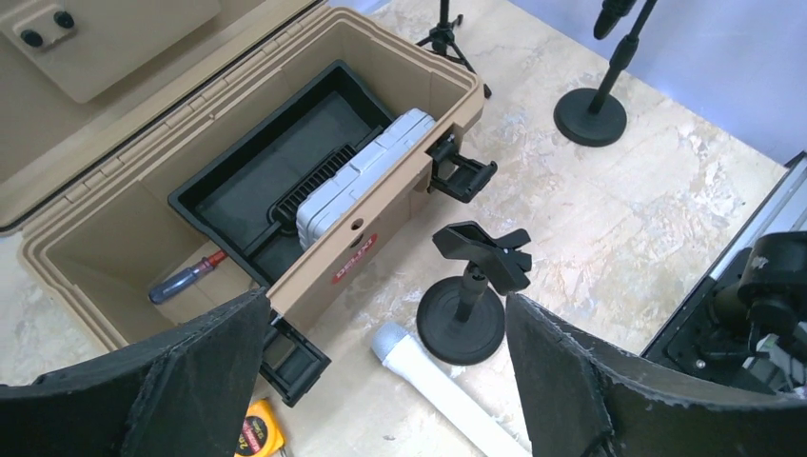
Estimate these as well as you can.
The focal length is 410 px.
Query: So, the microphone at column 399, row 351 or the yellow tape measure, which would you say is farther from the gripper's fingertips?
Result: The yellow tape measure.
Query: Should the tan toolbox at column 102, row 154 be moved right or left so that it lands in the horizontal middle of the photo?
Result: Right.
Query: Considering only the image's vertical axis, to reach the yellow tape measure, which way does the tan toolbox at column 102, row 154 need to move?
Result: Down.
